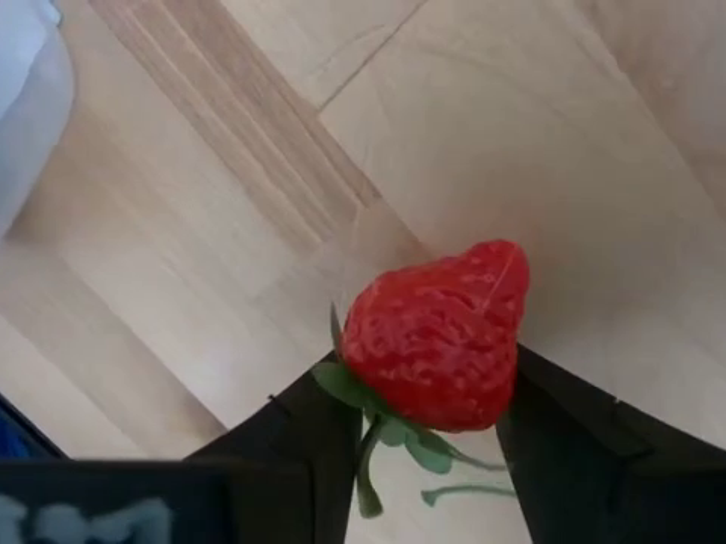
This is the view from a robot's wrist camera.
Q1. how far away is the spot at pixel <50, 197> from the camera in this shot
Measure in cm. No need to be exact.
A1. Approximately 14 cm.

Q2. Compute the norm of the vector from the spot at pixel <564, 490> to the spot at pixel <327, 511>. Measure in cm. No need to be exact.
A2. Around 3 cm.

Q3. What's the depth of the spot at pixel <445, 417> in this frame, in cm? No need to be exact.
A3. About 8 cm from the camera.

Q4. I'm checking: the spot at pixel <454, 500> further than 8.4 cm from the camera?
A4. yes

